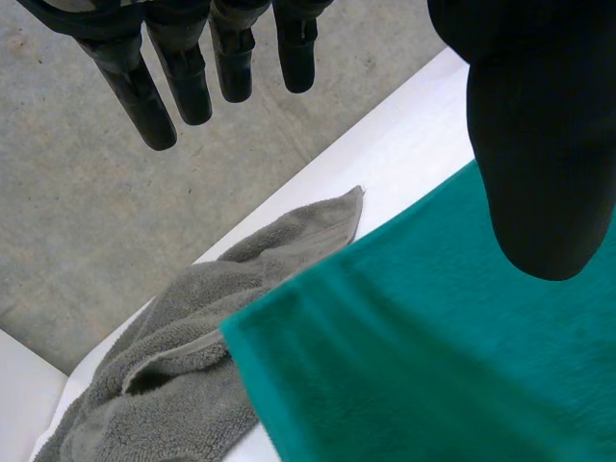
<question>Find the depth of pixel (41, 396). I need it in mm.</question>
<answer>536 millimeters</answer>
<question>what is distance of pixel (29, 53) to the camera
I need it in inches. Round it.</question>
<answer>21 inches</answer>
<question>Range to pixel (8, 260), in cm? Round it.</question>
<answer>57 centimeters</answer>
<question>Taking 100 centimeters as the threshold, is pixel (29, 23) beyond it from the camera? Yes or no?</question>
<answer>No</answer>
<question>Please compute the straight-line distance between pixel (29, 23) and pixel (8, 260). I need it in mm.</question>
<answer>346 millimeters</answer>
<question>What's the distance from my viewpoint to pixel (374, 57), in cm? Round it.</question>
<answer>73 centimeters</answer>
